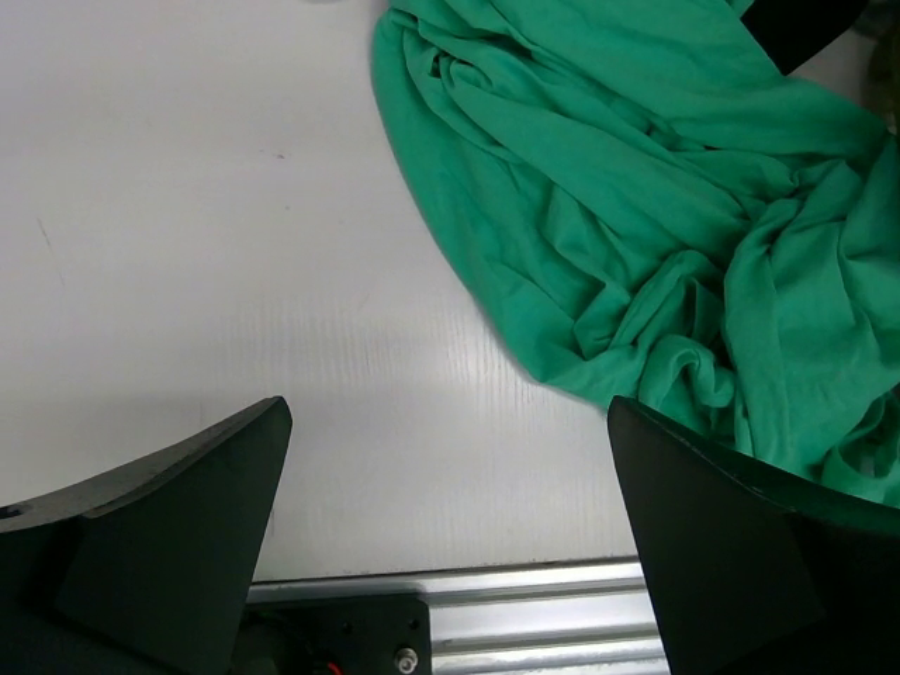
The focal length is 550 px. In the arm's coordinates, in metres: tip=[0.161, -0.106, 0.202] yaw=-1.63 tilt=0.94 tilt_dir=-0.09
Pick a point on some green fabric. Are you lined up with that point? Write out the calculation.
Green fabric: pixel (667, 217)
Where the gripper would land if lowered straight down: (438, 390)
Offset right in the image ≈ 0.136 m
Offset up in the image ≈ 0.102 m
Image right, in the arm's axes = (cos(yaw), sin(yaw)) = (cos(-1.63), sin(-1.63)) = (-0.059, -0.998)
Image up, in the arm's axes = (-sin(yaw), cos(yaw)) = (0.998, -0.059)
Move = offset right × image right + offset up × image up = 0.136 × (-0.059, -0.998) + 0.102 × (0.998, -0.059) = (0.094, -0.142) m
New position = tip + move = (0.161, -0.106) + (0.094, -0.142) = (0.255, -0.248) m
Distance to move = √(0.094² + (-0.142)²) = 0.170 m
Lined up (within 0.02 m)? 0.170 ≥ 0.02, so no
